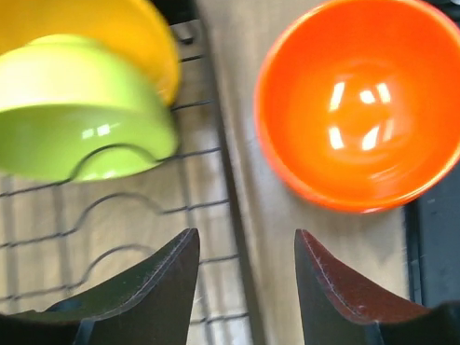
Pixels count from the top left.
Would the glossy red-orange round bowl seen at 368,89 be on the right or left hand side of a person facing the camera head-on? Left
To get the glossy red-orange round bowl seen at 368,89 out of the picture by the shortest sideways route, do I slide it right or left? Right
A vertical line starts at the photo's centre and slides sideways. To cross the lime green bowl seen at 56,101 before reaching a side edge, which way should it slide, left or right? Left
